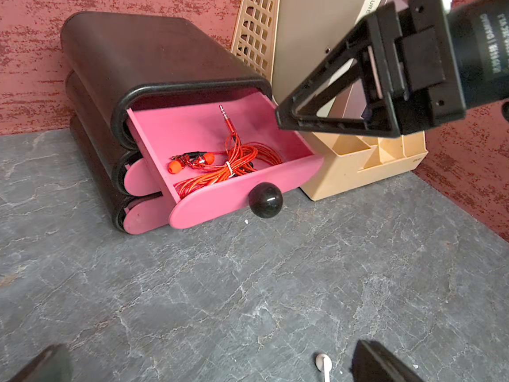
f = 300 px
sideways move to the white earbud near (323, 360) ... 4.4 inches right
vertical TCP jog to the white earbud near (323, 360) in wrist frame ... 7.6 inches down
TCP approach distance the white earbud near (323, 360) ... 5.2 inches
